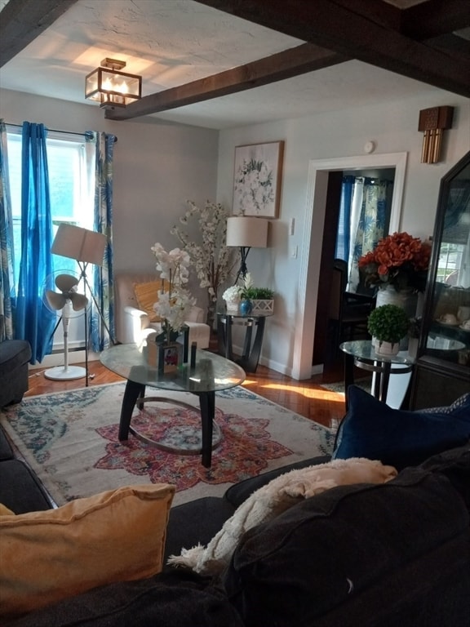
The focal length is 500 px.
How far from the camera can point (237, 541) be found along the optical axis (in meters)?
1.15

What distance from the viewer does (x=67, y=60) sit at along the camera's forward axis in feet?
10.2

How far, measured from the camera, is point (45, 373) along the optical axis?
14.3ft

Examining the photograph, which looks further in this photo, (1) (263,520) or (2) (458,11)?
(2) (458,11)

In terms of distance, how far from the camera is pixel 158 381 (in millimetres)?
2865

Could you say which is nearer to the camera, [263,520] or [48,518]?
[48,518]

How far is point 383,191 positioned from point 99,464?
518 centimetres

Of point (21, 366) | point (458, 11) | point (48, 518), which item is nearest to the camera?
point (48, 518)

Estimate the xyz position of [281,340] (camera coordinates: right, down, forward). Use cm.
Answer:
(45, 26, 483)

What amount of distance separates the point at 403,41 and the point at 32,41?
6.05 ft

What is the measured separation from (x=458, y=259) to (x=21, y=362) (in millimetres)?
2966

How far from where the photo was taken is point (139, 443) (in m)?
3.12

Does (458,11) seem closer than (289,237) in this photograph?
Yes

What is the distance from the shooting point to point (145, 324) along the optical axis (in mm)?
4520

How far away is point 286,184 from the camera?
183 inches

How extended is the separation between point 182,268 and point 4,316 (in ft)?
6.75

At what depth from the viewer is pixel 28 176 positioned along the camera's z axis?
13.9 ft

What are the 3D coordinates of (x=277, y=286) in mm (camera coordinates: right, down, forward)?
(416, -266, 4844)

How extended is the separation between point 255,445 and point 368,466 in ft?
6.44

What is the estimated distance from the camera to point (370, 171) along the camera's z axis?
5.99 metres

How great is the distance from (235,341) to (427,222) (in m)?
2.64

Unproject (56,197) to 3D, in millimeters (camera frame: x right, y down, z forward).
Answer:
(-1641, -1070, 4590)

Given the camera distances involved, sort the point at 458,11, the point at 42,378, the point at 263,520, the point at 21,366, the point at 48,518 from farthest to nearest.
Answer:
the point at 42,378 > the point at 21,366 > the point at 458,11 > the point at 263,520 > the point at 48,518
